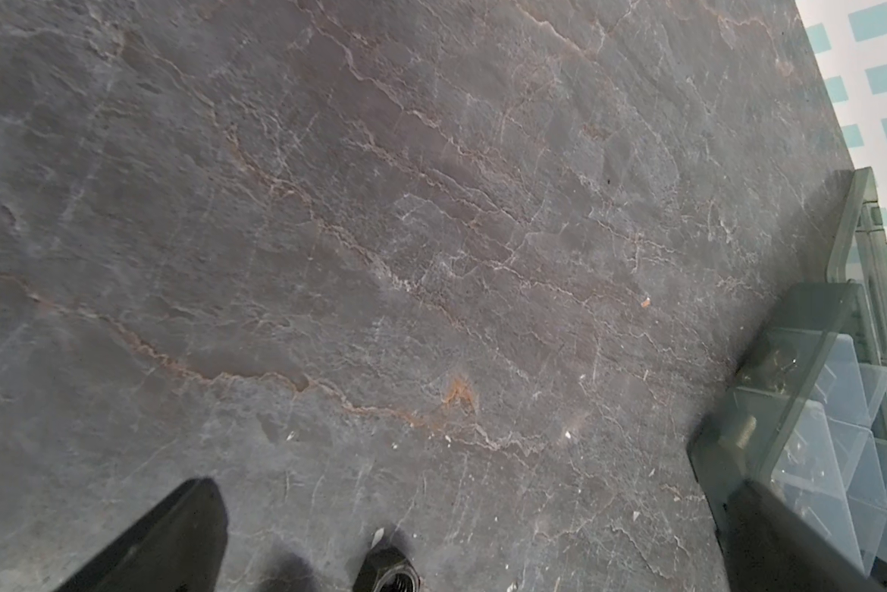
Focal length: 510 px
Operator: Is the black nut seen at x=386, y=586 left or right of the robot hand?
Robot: Relative to the end effector, the black nut seen at x=386, y=586 falls on the left.
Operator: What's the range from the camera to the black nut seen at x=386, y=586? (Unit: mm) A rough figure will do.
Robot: The picture puts the black nut seen at x=386, y=586 at a depth of 190 millimetres.
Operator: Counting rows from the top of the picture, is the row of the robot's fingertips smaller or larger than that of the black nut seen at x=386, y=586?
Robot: The row number is smaller for the robot's fingertips.
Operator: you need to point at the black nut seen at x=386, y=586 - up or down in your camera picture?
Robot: In this camera frame, the fingers aim at the black nut seen at x=386, y=586 once they move down.
